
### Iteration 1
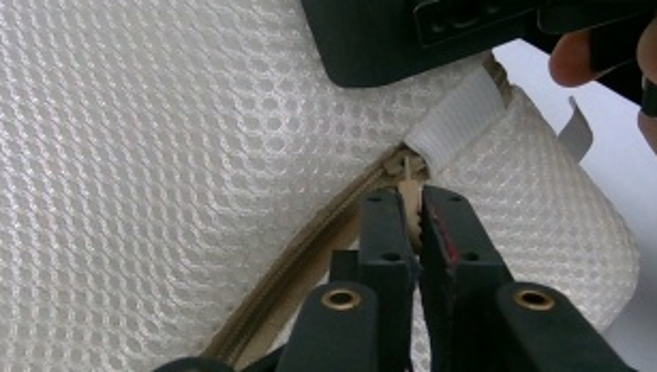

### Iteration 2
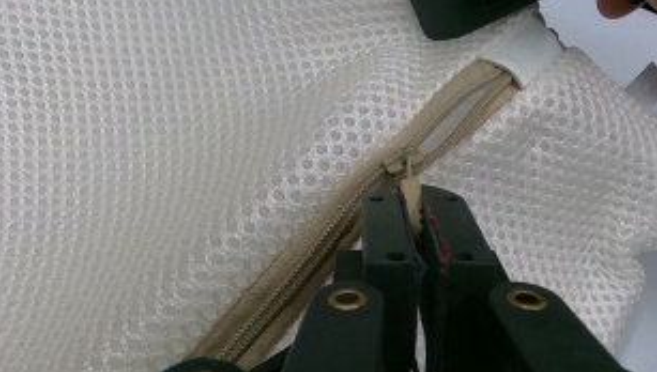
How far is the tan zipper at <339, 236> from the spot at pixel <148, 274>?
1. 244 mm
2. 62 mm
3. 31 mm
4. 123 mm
2. 62 mm
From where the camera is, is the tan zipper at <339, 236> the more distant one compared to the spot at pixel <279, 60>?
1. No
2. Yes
1. No
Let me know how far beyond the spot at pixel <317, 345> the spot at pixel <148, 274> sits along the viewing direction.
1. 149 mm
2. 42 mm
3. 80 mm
3. 80 mm
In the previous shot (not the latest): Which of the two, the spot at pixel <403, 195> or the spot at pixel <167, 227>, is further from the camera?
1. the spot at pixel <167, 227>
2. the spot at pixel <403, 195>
1. the spot at pixel <167, 227>
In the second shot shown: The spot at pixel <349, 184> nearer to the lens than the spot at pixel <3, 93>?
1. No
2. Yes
2. Yes
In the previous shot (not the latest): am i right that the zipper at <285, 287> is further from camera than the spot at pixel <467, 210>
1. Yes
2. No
1. Yes
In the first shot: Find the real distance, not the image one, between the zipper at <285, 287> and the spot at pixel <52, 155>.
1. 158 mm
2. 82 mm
2. 82 mm
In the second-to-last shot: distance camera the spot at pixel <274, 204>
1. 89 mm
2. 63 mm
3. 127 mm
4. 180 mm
3. 127 mm
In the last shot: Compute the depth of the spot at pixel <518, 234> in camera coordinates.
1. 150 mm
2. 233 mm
1. 150 mm
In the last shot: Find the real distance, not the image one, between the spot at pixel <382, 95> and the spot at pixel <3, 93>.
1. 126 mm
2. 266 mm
1. 126 mm
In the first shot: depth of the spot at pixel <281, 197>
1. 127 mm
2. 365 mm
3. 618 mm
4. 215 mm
1. 127 mm
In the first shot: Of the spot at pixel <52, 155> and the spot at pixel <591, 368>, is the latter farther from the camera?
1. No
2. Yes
1. No
